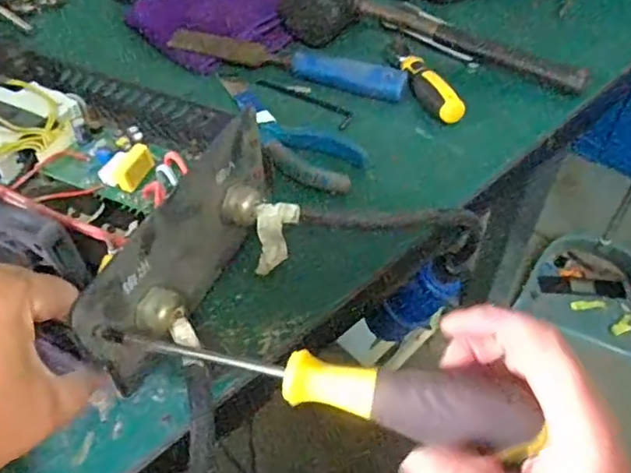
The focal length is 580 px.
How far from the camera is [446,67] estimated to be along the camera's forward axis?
53.5cm

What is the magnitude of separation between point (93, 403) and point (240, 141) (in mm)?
178

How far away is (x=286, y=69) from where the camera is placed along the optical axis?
1.757ft

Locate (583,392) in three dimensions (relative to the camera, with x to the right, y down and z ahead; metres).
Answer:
(0.104, 0.060, 0.220)

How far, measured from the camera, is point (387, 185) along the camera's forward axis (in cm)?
46.0

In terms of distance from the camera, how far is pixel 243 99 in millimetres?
528

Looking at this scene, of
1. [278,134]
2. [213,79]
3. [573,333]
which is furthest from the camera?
[573,333]

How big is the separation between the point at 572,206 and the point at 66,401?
1644mm

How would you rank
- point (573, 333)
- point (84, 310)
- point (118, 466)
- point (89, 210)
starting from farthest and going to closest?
point (573, 333), point (89, 210), point (118, 466), point (84, 310)

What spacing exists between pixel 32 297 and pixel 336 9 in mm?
412

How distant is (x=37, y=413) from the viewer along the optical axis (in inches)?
8.92

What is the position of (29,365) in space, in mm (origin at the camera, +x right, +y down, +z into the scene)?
(-111, 50, 230)

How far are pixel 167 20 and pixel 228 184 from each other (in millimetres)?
280

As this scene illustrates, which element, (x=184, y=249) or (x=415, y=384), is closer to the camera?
(x=415, y=384)

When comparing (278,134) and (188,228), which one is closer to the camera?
(188,228)

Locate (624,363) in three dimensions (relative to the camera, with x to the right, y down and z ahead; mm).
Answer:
(701, 288, 1289)

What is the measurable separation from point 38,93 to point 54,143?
0.06m

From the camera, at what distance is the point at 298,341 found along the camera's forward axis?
0.37 m

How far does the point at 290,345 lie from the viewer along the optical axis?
0.37 metres

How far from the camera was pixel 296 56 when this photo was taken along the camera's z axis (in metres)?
0.54

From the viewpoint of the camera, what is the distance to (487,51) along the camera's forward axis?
1.736 ft

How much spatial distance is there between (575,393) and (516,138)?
1.055 feet

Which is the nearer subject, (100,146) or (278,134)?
(100,146)
